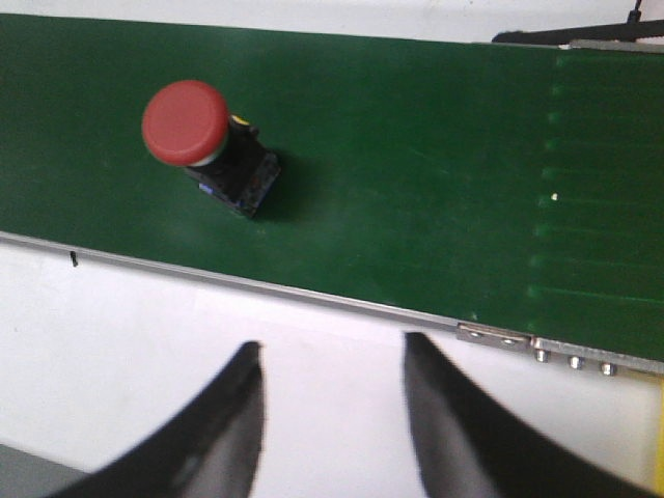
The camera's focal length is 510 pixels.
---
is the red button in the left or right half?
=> left
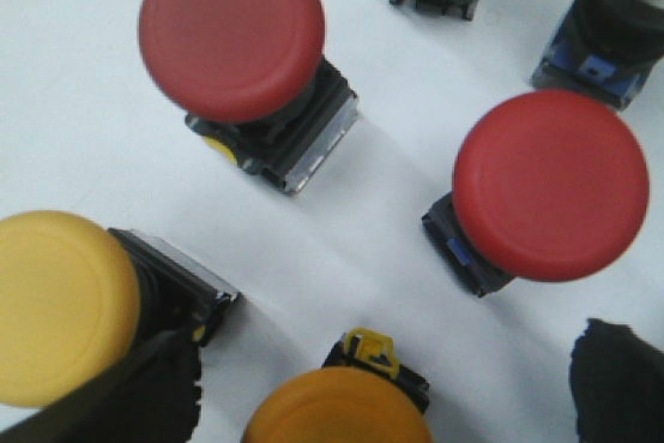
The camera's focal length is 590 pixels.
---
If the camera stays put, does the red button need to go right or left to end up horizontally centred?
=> left
